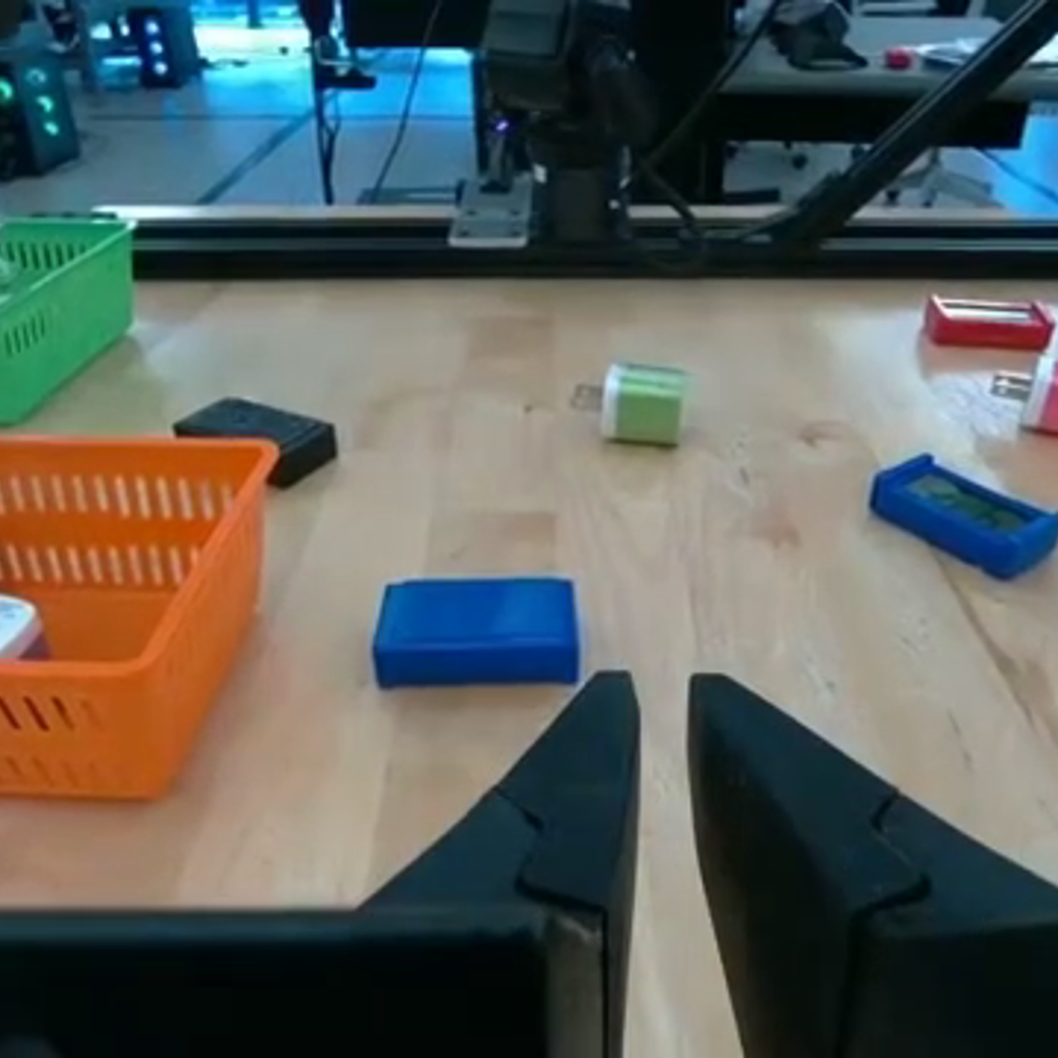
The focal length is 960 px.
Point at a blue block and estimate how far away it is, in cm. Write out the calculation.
Pixel: (465, 630)
Edges: (377, 633), (576, 630)
Span in the image = sqrt((576 - 377)^2 + (633 - 630)^2) = 199 px
Real span ≈ 6.0 cm
Depth = focal length * real span / span in the image = 960 * 6.0 / 199 = 28.9 cm
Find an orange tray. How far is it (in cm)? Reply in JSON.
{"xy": [113, 524], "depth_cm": 31.1}
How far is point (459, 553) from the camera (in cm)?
34.9
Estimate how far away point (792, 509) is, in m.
0.375
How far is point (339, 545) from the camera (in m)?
0.354
